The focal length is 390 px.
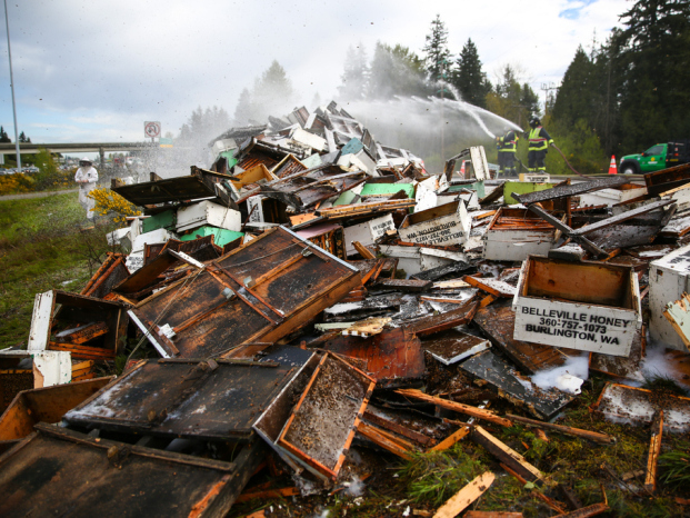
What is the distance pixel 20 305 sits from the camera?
610 cm

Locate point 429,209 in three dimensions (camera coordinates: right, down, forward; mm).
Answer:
(1254, -736, 5814)

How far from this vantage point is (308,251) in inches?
153

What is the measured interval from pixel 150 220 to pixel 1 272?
13.8 ft

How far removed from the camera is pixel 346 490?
2171 millimetres

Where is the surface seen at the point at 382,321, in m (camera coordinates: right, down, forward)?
(0.33, 0.55, 3.39)

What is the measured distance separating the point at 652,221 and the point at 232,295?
466cm

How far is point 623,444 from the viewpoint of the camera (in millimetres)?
2304

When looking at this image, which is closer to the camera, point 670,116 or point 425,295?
point 425,295

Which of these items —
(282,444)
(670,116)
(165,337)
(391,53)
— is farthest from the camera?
(391,53)

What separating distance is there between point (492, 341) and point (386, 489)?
62.9 inches

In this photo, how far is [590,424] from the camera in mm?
2508

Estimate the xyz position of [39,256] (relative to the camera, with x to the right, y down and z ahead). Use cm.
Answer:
(-703, -6, 879)

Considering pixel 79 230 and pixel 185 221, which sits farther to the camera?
pixel 79 230

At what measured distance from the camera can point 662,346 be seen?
3057mm

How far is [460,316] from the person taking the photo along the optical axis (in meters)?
3.51

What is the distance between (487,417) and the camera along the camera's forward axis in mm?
2550

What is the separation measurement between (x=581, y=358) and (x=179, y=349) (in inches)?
125

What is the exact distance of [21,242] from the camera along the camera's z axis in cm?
975

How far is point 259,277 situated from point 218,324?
580mm

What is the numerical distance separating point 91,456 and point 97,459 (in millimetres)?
52

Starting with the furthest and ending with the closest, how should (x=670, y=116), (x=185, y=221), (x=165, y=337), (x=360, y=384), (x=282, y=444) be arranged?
(x=670, y=116), (x=185, y=221), (x=165, y=337), (x=360, y=384), (x=282, y=444)
